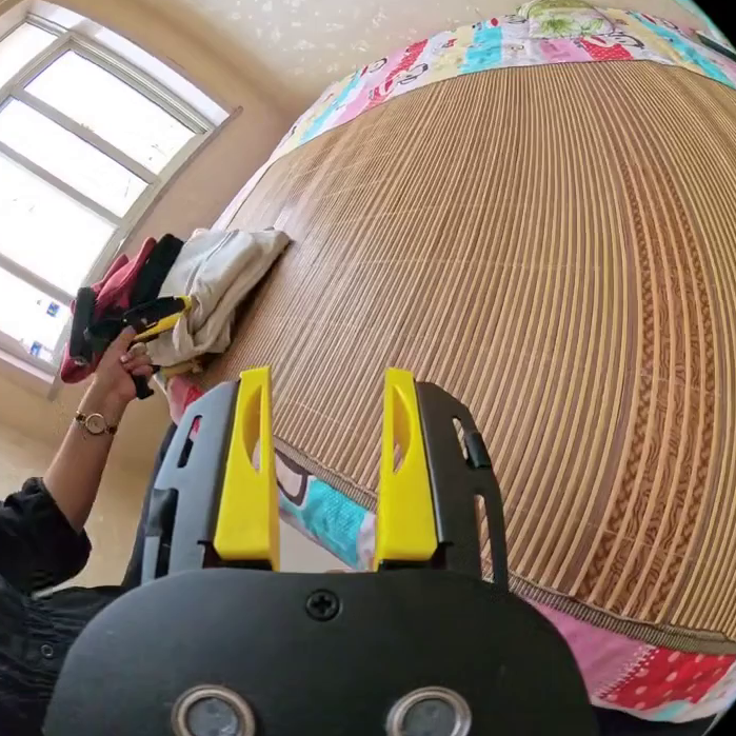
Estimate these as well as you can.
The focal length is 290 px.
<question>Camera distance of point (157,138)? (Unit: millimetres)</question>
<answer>Approximately 1251 mm</answer>
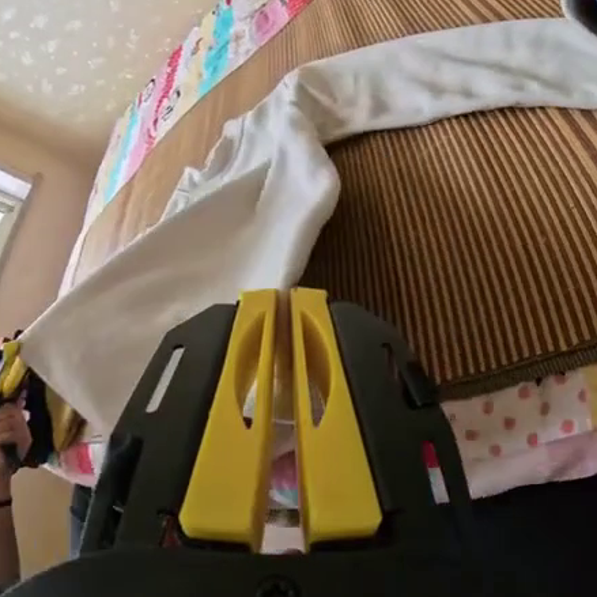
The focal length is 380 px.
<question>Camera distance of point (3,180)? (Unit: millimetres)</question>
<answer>Approximately 1836 mm</answer>
